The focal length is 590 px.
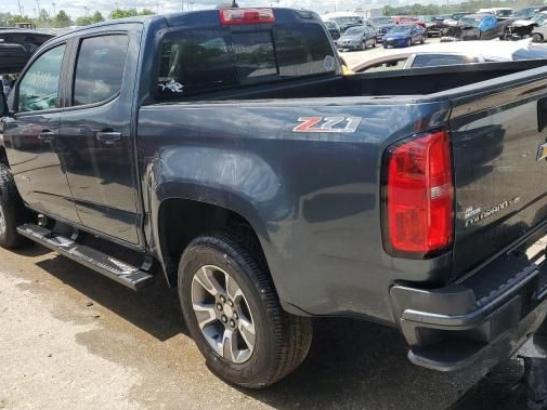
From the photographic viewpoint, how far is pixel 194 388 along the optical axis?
3332mm

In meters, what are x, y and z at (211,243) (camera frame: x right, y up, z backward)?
(-0.32, -0.20, -3.06)

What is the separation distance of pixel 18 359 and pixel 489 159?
3115mm

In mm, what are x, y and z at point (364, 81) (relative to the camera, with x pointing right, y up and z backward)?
(691, 938, -4431)

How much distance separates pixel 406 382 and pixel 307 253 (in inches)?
48.1

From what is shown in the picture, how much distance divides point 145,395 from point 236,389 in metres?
0.51

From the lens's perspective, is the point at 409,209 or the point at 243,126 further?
the point at 243,126

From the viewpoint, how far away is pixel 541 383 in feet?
8.21

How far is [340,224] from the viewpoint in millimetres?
2354

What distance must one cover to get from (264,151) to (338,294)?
0.70 meters

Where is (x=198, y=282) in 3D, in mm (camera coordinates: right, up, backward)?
(-410, -429, -3260)

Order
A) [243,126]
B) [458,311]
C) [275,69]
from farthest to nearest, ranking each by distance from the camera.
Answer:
[275,69]
[243,126]
[458,311]

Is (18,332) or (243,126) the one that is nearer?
(243,126)

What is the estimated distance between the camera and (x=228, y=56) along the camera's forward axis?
382 cm

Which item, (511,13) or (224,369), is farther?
(511,13)

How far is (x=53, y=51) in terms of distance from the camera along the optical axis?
177 inches

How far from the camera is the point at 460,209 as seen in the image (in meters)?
2.22

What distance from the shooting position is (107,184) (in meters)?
3.80

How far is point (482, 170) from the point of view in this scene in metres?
2.29

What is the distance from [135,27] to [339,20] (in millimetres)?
50332

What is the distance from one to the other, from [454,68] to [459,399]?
91.6 inches

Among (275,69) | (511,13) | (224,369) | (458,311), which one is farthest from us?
(511,13)

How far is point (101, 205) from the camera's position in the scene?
13.1ft
